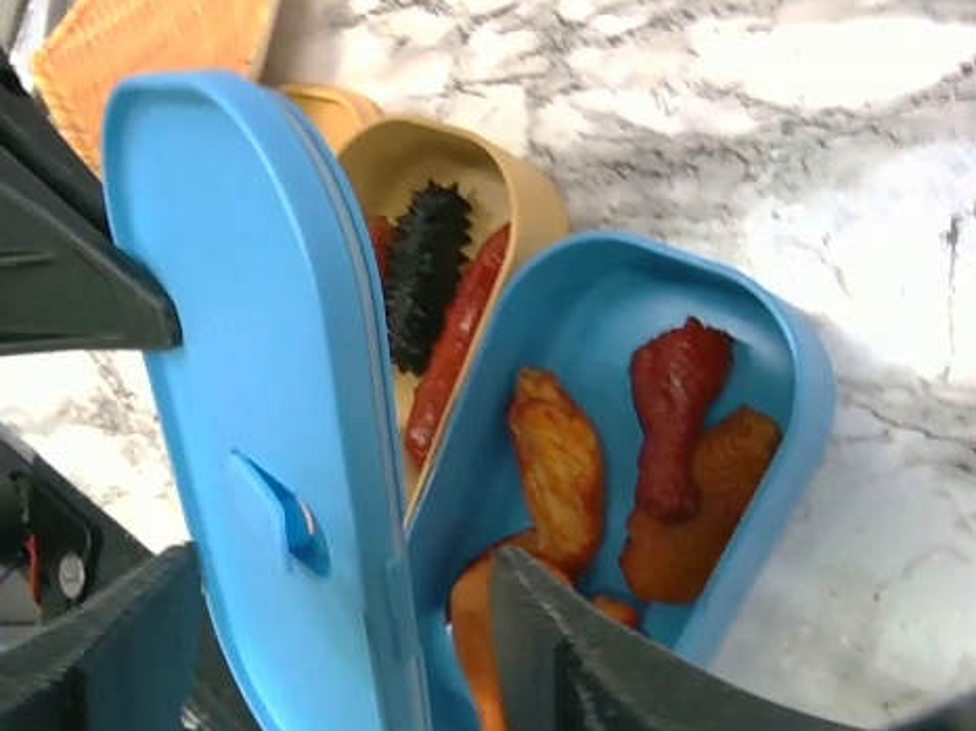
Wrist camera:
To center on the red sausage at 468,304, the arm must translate right.
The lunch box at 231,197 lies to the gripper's left.
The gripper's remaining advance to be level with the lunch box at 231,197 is 5.2 cm.
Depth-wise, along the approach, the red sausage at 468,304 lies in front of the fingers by 14.4 cm.
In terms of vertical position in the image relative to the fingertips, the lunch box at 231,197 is further up.
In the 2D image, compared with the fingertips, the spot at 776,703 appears lower.
